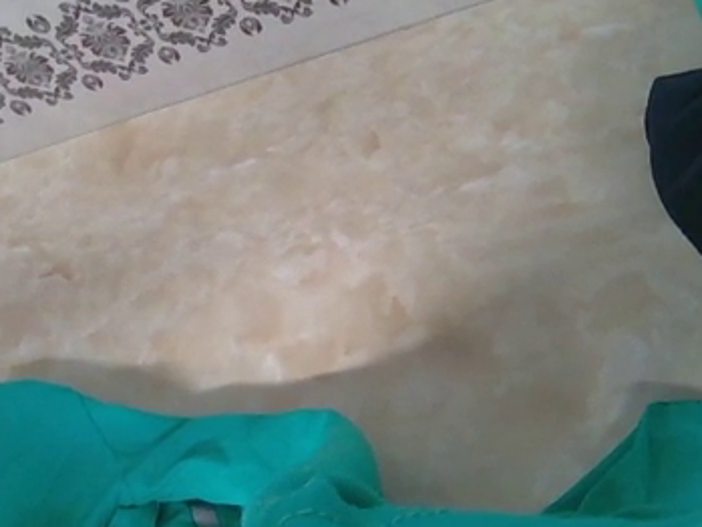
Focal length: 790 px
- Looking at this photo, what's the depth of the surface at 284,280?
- The depth is 0.458 metres.
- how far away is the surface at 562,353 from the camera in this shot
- 0.383 metres.
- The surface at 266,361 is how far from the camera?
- Estimated at 0.438 metres.
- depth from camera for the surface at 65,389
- I'd estimate 0.437 metres.
